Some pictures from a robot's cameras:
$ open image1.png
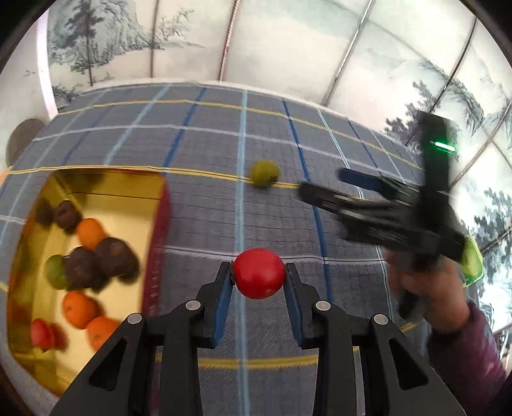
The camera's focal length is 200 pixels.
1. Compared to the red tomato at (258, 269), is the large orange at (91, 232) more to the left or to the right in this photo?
Left.
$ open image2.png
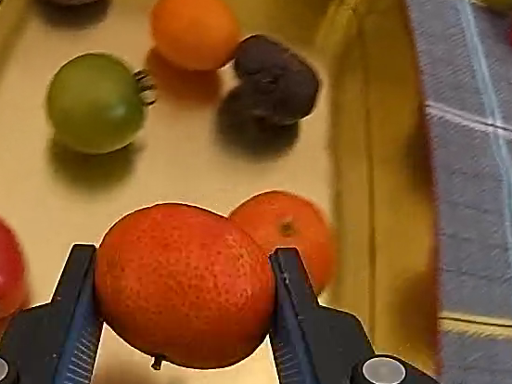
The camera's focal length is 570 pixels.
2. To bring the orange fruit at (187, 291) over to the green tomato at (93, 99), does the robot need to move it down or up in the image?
Up.
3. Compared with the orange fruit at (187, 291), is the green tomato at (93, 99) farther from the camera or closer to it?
Farther.
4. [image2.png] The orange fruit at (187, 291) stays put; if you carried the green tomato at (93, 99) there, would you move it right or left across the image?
Right.
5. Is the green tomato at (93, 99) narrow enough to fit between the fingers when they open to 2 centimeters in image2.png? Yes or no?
No.
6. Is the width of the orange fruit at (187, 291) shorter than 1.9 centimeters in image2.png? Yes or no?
No.
